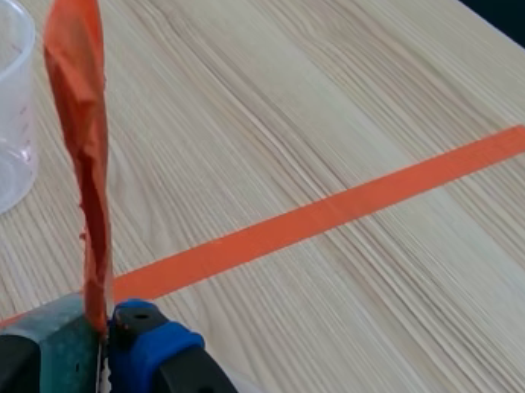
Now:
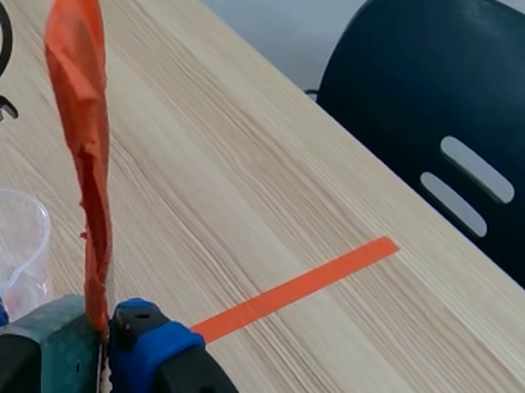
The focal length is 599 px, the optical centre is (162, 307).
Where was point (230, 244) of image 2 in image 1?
[300, 123]
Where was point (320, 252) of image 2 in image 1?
[430, 139]
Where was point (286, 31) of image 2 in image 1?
out of view
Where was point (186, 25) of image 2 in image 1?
out of view
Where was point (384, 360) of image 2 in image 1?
out of view
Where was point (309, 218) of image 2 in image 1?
[411, 97]
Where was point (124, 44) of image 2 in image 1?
out of view
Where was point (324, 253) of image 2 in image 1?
[437, 142]
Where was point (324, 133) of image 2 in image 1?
out of view
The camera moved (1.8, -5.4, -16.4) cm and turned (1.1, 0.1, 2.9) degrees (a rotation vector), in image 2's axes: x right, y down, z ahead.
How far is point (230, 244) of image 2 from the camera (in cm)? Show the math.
In image 1: (300, 123)
Lens distortion: small
Without the rotation = (300, 123) rotated by (-1.1, -0.1, -2.9) degrees = (289, 129)
Shift in y = 129 - 244 = -115 px
Pixels from centre = 129 - 307 = -178 px
Depth = (focal length · move down - pixels from centre · move ahead) / shift = (599 · (-5.4) - (-178) · (-16.4)) / (-115) = (-3234.6 - 2919.2) / (-115) = -6153.8 / (-115) = 53.5 cm
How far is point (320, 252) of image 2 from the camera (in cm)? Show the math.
In image 1: (430, 139)
Lens distortion: small
Without the rotation = (430, 139) rotated by (-1.1, -0.1, -2.9) degrees = (419, 138)
Shift in y = 138 - 252 = -114 px
Pixels from centre = 138 - 307 = -169 px
Depth = (focal length · move down - pixels from centre · move ahead) / shift = (599 · (-5.4) - (-169) · (-16.4)) / (-114) = (-3234.6 - 2771.6) / (-114) = -6006.2 / (-114) = 52.7 cm
